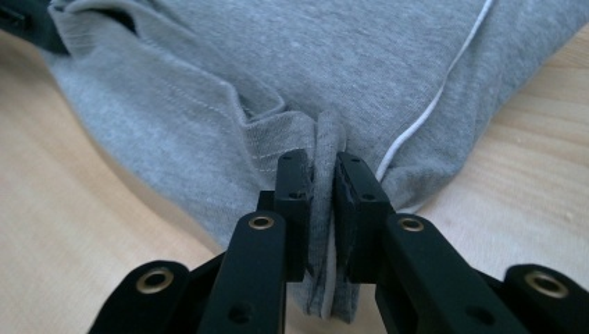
Depth reading at the point at 95,227, in millimetres? A rough figure will do. Reply in plain English. Along the camera's viewing axis, the point at 95,227 is 132 mm out.
Find the distance between the point at 288,205 and the camera. [millimetres] A rough figure will do. Reply in plain English. Relative to the camera, the point at 288,205 sits at a depth of 75 mm.
Now find how far the point at 95,227 is from the point at 541,25. [millimetres] A rough figure will do. Reply in plain English. A string stretched from the point at 541,25 to the point at 95,227 would measure 207 mm.
dist the point at 257,103 to the point at 90,91, in millimetres? A rough figure will do. Reply in plain English. The point at 90,91 lies at a distance from the point at 257,103 of about 98 mm.
Would you say the point at 534,248 or the point at 90,91 is farther from the camera? Reply in plain English. As for the point at 534,248 and the point at 90,91, the farther away is the point at 90,91.
If I'm looking through this camera, how far away is the point at 257,103, in millimetres? A rough figure will do. Reply in plain English. The estimated depth of the point at 257,103 from the camera is 145 mm.
How much distance separates the camera from the point at 397,68, in millimetres? A rough figure will do. Reply in plain English. From the lens, the point at 397,68 is about 142 mm away.
In this picture, how far from the camera is the point at 541,25, in millimetres? A rough figure will do. Reply in plain English. The range from the camera to the point at 541,25 is 123 mm.
